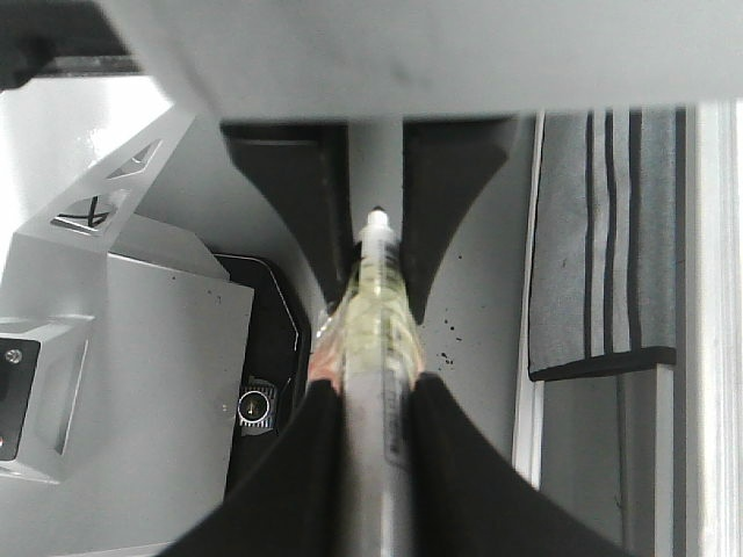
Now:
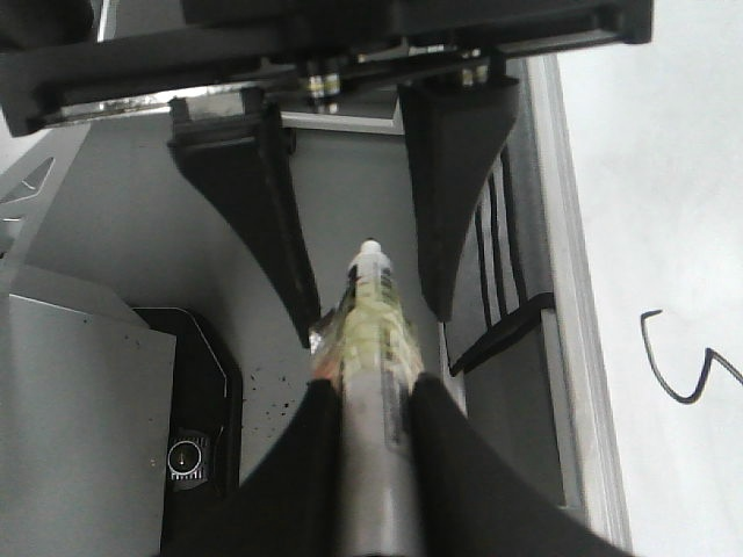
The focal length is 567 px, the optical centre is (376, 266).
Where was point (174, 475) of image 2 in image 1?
[243, 422]
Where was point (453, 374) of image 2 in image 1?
[532, 379]
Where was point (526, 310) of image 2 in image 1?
[638, 356]
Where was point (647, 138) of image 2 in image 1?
out of view
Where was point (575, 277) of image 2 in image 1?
[724, 374]
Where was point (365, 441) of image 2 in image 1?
moved
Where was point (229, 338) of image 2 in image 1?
[302, 290]
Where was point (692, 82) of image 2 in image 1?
out of view
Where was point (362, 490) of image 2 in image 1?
moved
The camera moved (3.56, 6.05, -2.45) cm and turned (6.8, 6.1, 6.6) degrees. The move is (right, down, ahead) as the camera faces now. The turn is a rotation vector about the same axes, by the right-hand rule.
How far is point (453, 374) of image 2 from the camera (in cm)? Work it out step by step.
Same point in image 1: (532, 379)
Lens distortion: small
Corrected for the turn = (532, 379) rotated by (-6.8, -6.1, -6.6) degrees = (488, 432)
Disparity in y = 432 - 374 = 58 px
Pixels from centre = 432 - 266 = 166 px
Depth = (focal length * move down - pixels from centre * move ahead) / disparity = (567 * 6.05 - 166 * (-2.45)) / 58 = (3430.35 - (-406.7)) / 58 = 3837.05 / 58 = 66.2 cm
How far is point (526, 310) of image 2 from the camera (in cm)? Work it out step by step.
Same point in image 1: (638, 356)
Lens distortion: small
Corrected for the turn = (638, 356) rotated by (-6.8, -6.1, -6.6) degrees = (585, 394)
Disparity in y = 394 - 310 = 84 px
Pixels from centre = 394 - 266 = 128 px
Depth = (focal length * move down - pixels from centre * move ahead) / disparity = (567 * 6.05 - 128 * (-2.45)) / 84 = (3430.35 - (-313.6)) / 84 = 3743.95 / 84 = 44.6 cm
